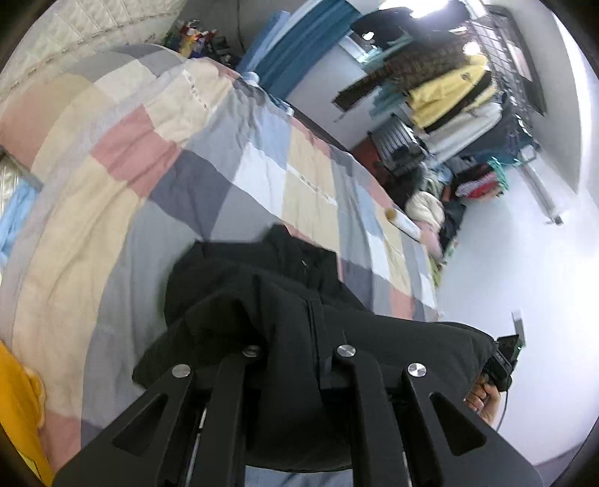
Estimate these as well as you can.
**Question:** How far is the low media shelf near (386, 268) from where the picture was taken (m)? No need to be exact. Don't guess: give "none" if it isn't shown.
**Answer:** none

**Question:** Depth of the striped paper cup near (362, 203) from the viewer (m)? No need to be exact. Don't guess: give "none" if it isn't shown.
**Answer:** none

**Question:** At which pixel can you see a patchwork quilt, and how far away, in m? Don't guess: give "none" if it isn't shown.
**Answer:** (180, 157), 0.46 m

